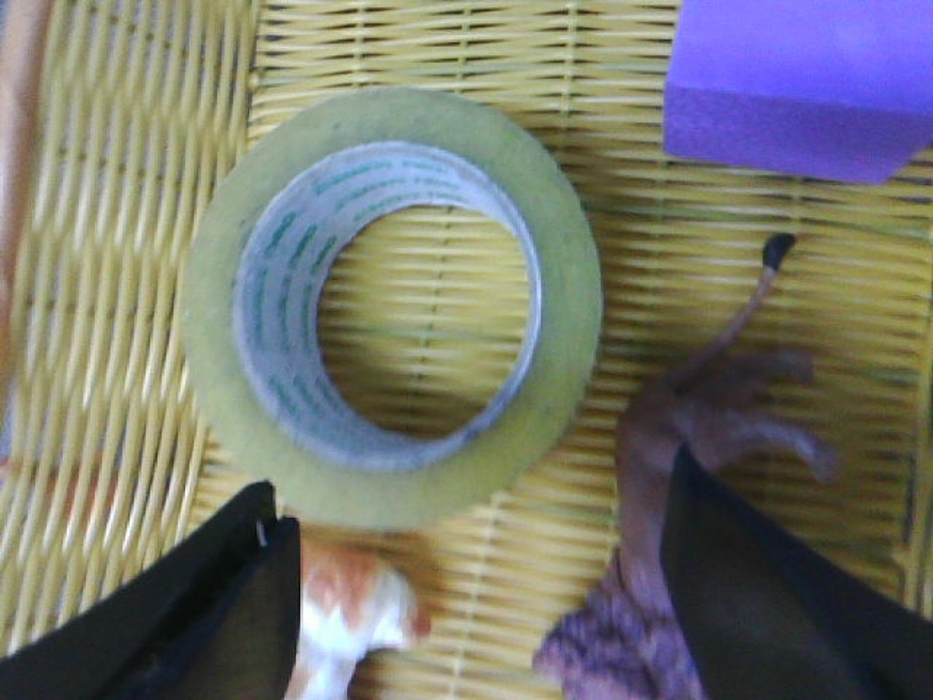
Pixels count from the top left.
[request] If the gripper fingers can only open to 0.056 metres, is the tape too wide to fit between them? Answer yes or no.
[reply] yes
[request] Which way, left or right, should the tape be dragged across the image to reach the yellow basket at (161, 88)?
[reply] left
